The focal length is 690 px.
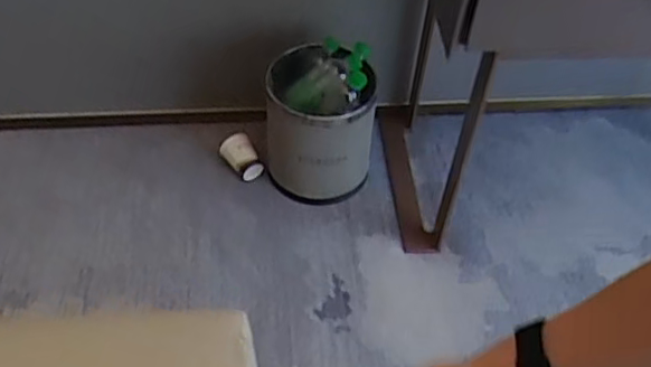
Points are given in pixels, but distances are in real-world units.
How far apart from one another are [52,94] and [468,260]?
101.9 cm

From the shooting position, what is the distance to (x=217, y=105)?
5.577ft

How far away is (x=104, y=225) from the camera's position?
58.00 inches

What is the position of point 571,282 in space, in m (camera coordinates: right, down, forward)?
(0.518, 0.209, 1.445)

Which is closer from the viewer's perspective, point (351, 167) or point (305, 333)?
point (305, 333)

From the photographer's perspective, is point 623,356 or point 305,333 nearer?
point 623,356

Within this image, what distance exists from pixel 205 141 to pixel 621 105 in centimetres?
109.2

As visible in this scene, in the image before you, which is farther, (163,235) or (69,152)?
(69,152)

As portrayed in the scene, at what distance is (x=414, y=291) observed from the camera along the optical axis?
1404 millimetres

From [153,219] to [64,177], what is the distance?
0.875 feet

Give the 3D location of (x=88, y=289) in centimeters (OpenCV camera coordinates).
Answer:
(-47.0, 21.0, 136.2)

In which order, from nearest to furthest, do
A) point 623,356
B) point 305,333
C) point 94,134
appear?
point 623,356
point 305,333
point 94,134

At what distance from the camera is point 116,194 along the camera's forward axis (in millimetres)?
1528

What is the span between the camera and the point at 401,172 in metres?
1.660

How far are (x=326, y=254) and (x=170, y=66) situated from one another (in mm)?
547

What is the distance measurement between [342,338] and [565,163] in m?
0.754

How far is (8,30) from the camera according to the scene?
1462 millimetres

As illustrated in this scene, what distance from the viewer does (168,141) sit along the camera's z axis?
1619 mm

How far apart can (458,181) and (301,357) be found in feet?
1.807

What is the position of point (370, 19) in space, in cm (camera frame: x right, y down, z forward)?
(9.4, -34.1, 142.6)

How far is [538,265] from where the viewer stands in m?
1.469

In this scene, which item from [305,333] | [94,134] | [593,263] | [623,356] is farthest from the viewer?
[94,134]

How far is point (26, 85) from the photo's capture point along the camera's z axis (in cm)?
158.1
